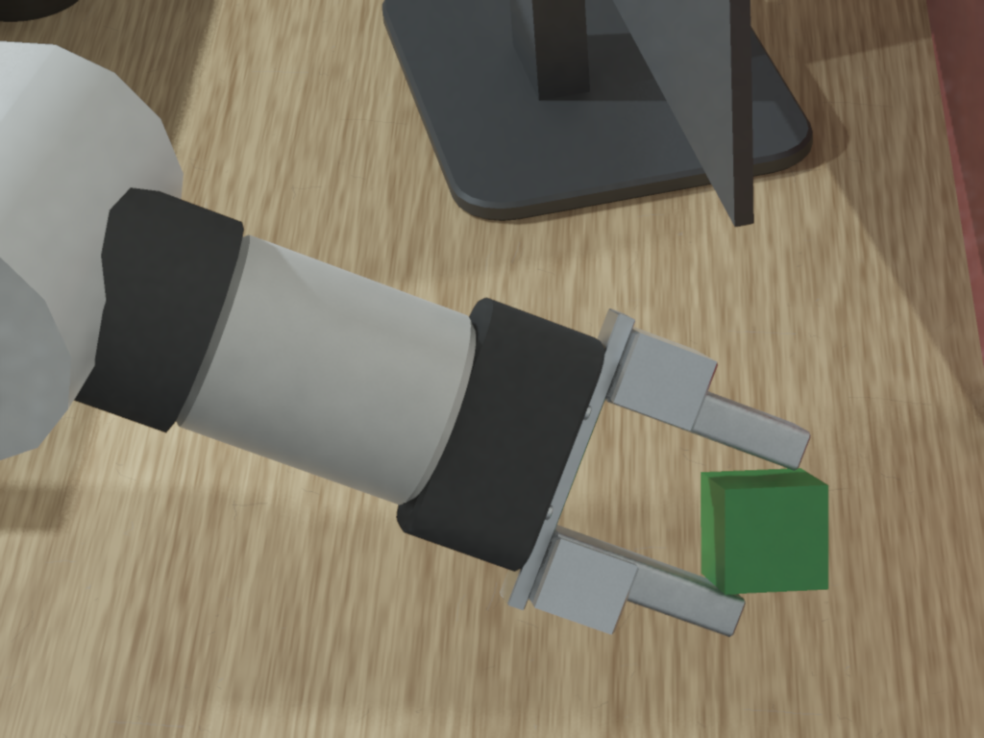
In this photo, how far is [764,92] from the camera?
1320mm

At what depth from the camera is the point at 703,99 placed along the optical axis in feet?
3.637

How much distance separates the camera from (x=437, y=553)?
1.085 m

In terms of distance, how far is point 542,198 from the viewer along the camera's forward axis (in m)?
1.263

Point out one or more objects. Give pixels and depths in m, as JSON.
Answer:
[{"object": "block", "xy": [764, 530], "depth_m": 0.899}]

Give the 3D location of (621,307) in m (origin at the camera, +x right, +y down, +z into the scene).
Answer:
(0.055, -0.027, 1.207)

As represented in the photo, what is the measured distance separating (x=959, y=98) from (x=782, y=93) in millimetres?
112

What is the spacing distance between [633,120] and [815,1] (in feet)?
0.500

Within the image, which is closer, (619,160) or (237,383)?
(237,383)

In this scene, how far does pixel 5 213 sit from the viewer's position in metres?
0.814

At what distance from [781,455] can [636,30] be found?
35.4cm

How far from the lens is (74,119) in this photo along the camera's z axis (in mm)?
854

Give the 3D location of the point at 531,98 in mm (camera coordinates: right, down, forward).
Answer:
(19, -128, 1331)

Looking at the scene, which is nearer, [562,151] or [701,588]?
[701,588]

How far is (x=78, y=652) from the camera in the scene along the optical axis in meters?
1.054

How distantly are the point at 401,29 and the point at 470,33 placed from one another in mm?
35

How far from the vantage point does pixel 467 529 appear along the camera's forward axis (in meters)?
0.885

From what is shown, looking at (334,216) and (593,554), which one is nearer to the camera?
(593,554)
